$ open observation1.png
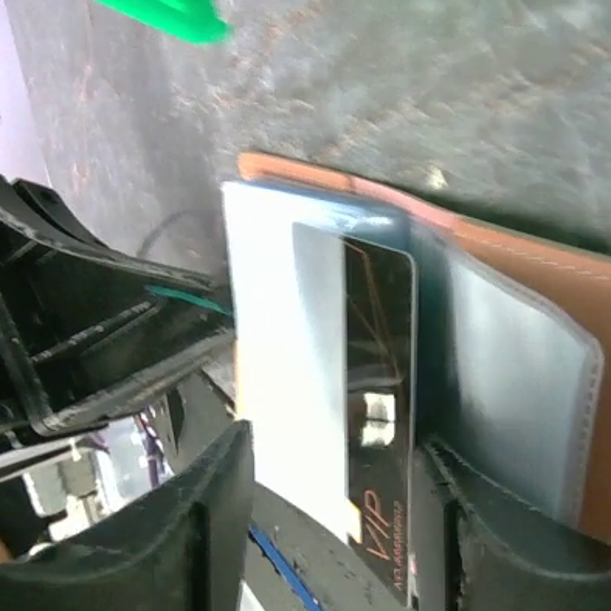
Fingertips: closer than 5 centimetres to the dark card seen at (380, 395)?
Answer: yes
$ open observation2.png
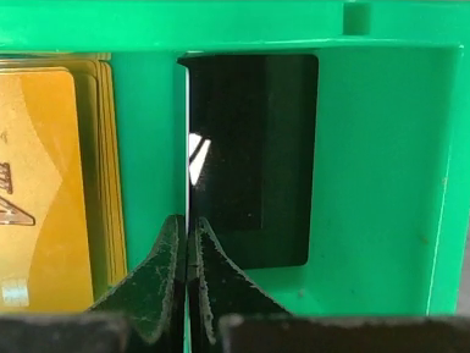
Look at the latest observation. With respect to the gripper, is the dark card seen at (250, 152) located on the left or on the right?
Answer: The answer is right.
